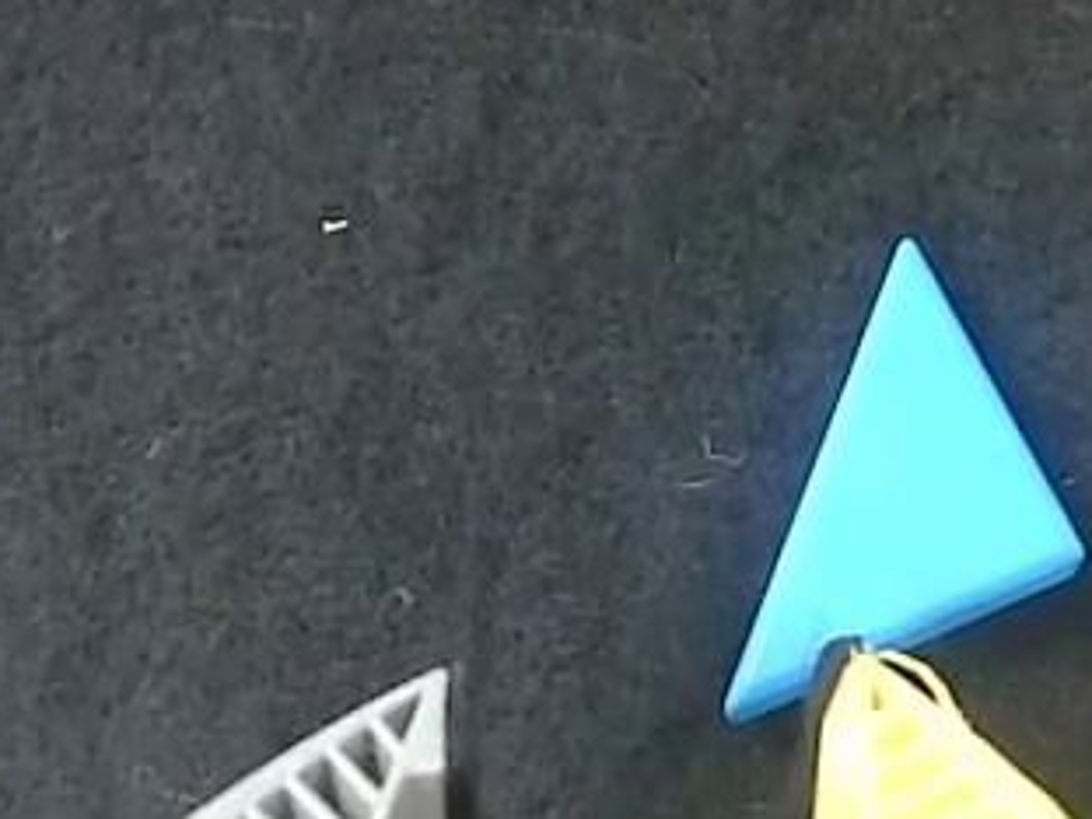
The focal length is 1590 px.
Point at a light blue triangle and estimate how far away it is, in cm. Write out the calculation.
Position in the image: (901, 509)
Edge pixels: (810, 474), (1072, 574)
Size in the image = sqrt((1072 - 810)^2 + (574 - 474)^2) = 280 px
Actual size ≈ 2.4 cm
Distance from the camera = focal length * actual size / size in the image = 1590 * 2.4 / 280 = 13.6 cm
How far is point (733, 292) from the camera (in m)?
0.156
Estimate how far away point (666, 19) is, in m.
0.165
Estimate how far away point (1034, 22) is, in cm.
15.5
